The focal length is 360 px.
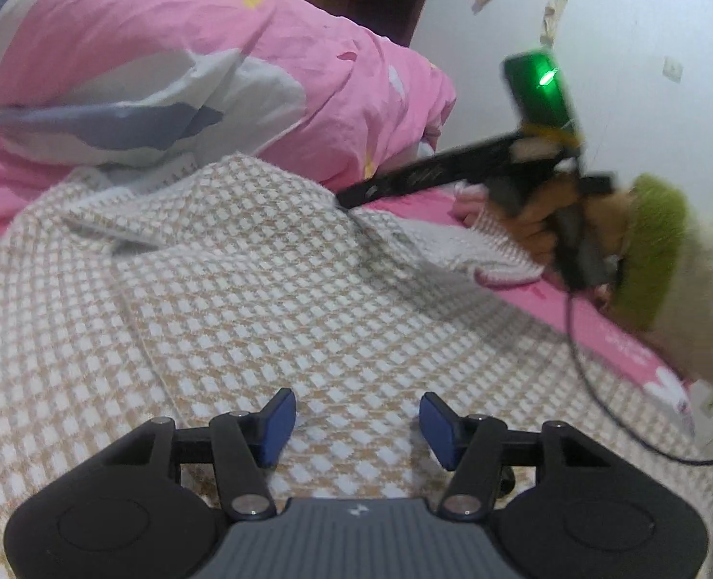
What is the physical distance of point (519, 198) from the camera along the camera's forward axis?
0.764 ft

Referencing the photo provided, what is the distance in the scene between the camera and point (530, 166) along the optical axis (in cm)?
21.7

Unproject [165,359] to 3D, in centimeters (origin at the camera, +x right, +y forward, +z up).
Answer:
(-9.1, 15.1, -3.2)

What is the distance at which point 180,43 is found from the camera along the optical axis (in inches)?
9.67

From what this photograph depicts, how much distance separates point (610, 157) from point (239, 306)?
1541mm

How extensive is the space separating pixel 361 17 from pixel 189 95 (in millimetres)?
2633

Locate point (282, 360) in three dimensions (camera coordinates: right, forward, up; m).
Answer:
(-0.038, 0.178, -0.036)

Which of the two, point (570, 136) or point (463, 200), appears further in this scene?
point (463, 200)

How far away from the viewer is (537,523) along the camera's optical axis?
0.05 metres

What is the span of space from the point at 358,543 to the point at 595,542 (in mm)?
41

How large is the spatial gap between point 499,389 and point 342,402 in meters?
0.10

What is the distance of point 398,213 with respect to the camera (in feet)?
1.76

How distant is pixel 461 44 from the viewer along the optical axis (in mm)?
1563

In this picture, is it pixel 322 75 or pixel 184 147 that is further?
pixel 322 75

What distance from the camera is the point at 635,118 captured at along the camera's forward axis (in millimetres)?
1001

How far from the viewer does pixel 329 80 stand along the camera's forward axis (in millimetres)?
388

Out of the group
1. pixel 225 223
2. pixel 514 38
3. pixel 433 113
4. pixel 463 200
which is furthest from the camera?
pixel 514 38

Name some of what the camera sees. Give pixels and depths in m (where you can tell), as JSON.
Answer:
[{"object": "black cable", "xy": [572, 339]}, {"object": "bed", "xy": [609, 333], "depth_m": 0.397}, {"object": "white wall", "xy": [643, 106]}, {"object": "bulky pink quilt", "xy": [268, 67], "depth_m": 0.316}, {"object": "green-cuffed sleeve", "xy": [652, 246], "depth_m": 0.209}, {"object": "beige-and-white checked garment", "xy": [239, 294], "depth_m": 0.214}]
